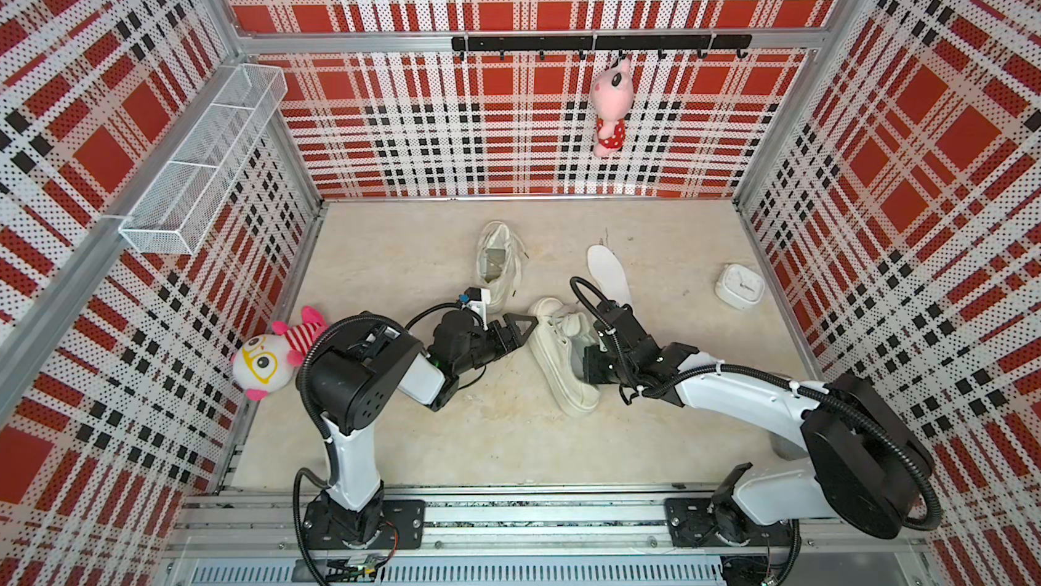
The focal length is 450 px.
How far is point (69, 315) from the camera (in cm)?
54.8
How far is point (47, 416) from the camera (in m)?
0.554
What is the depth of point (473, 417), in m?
0.870
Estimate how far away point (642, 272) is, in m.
1.095
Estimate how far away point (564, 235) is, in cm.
116.0
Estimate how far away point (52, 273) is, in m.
0.561
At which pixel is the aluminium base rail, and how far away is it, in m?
(466, 545), 0.740 m
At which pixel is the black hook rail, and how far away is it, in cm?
(542, 43), 89.4 cm
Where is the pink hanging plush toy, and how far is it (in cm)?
(612, 89), 92.1 cm
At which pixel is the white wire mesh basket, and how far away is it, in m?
(197, 175), 0.753 m
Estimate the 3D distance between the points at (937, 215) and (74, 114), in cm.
125.0
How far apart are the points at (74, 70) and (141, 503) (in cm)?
63.1
